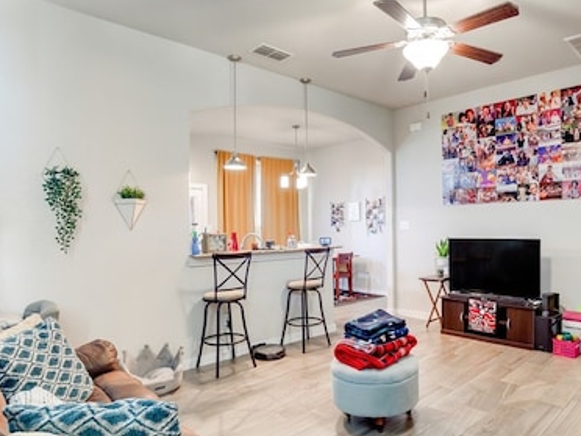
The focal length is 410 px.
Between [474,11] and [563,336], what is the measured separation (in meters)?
3.26

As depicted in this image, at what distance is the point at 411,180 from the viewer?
566cm

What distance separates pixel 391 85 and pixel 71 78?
124 inches

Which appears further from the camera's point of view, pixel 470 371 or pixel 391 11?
pixel 470 371

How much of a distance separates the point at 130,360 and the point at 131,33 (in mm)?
2761

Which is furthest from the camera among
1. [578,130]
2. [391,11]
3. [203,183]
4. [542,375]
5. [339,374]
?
[203,183]

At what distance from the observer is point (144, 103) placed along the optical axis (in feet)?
12.8

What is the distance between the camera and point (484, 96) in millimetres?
4752

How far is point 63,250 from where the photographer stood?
3.54 metres

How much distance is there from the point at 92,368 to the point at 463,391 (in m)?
2.60

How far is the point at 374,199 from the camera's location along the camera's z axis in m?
7.59

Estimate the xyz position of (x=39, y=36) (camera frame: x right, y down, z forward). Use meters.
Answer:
(-1.78, -1.34, 3.46)

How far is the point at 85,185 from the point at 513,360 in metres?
4.10

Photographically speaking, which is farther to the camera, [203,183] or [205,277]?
[203,183]

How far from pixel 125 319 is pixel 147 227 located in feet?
2.61

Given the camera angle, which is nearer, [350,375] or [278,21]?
[350,375]

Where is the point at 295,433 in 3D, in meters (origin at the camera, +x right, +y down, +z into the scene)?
(0.06, 1.41, 2.71)

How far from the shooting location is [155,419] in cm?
132

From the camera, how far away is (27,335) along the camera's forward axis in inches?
91.1

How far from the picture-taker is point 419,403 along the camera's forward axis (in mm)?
2950

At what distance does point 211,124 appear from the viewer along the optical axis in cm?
658

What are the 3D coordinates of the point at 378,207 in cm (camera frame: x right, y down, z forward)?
(170, -20, 748)

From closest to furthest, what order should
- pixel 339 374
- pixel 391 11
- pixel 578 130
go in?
pixel 391 11, pixel 339 374, pixel 578 130
